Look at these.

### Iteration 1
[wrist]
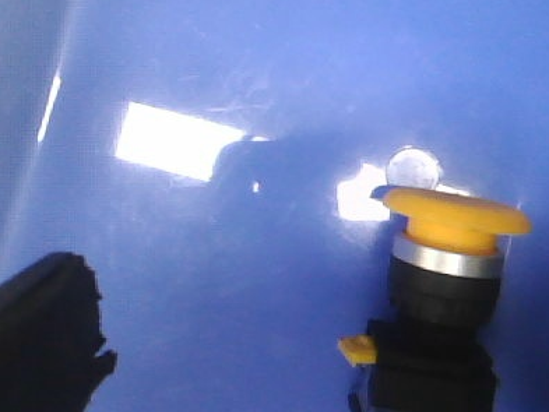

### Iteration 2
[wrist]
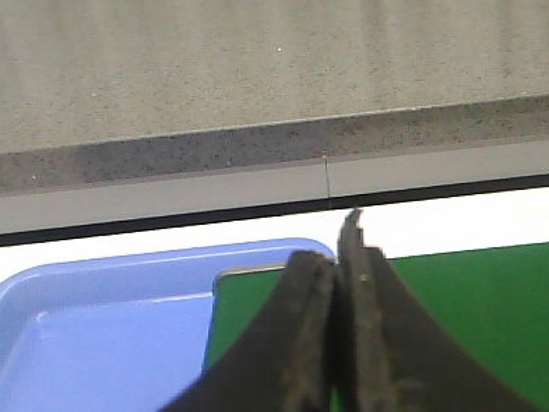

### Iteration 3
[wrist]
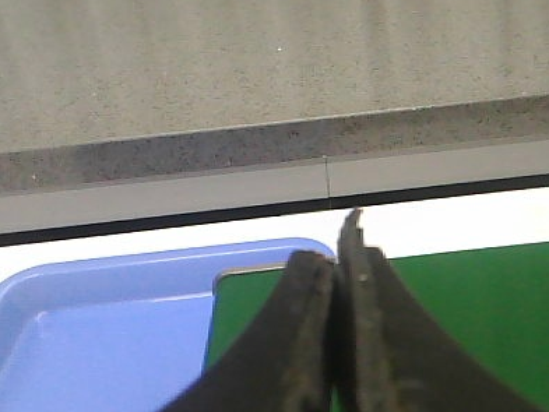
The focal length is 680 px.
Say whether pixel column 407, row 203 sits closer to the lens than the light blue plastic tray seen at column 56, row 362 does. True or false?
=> False
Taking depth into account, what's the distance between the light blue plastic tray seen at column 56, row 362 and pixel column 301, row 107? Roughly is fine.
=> 28 cm
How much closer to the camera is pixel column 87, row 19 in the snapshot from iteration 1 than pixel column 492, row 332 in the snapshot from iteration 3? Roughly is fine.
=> 18 cm
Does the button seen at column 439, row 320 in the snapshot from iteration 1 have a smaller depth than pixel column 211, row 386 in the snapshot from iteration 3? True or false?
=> False
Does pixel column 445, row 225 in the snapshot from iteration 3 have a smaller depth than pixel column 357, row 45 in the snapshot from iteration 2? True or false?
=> True
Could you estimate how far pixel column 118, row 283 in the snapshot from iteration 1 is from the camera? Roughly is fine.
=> 20 cm
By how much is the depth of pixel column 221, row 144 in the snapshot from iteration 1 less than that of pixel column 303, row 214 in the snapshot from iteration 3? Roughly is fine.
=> 43 cm
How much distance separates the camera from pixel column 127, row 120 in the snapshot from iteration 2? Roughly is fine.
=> 63 cm
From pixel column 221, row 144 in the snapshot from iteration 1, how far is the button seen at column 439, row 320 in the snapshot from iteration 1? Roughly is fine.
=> 8 cm
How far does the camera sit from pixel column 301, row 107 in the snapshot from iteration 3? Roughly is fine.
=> 61 cm
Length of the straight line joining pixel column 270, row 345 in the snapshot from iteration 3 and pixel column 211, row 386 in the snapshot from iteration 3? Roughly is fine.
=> 1 cm
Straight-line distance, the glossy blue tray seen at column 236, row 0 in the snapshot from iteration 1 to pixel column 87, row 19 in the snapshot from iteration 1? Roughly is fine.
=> 4 cm
